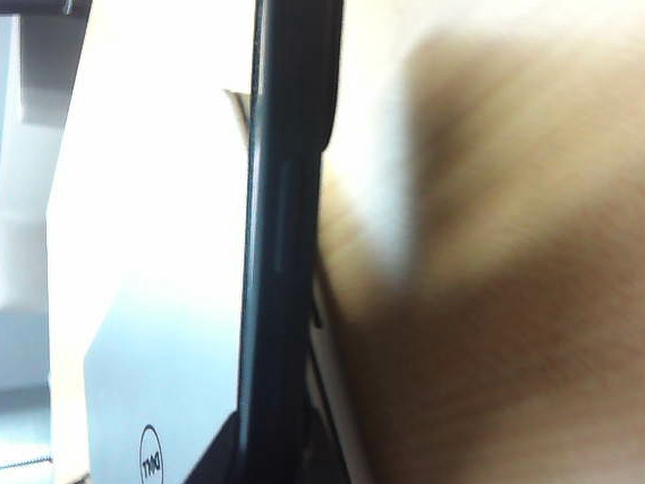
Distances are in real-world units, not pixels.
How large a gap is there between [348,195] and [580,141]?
6.8 centimetres

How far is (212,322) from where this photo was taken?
0.586 ft

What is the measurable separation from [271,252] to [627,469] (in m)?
0.075

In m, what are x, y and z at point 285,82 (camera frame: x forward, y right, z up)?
(0.070, -0.005, 0.022)

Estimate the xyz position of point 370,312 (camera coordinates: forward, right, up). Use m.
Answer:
(0.145, 0.013, -0.020)

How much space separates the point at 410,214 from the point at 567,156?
0.138 ft

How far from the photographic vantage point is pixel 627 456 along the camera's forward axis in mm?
92

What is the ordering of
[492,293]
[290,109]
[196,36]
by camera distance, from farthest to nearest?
[196,36] > [492,293] > [290,109]

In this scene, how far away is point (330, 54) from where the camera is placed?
0.072 meters

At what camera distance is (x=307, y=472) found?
0.268 ft

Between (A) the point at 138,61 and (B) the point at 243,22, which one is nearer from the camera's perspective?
(B) the point at 243,22

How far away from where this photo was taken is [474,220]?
118mm

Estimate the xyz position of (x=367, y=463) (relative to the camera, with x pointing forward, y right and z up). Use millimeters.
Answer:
(145, 13, -61)

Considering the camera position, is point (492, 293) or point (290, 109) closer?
point (290, 109)

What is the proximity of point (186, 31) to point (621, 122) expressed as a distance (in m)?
0.211

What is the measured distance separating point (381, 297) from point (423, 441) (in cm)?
3.8

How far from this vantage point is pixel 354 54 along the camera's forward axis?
5.83 inches

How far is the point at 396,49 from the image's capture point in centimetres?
13.6

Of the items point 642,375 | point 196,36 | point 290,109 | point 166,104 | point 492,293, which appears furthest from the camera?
point 166,104

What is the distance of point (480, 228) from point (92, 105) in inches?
14.24

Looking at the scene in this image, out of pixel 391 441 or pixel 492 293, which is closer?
pixel 492 293

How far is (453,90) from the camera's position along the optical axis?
0.403ft

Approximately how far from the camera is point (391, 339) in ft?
0.454
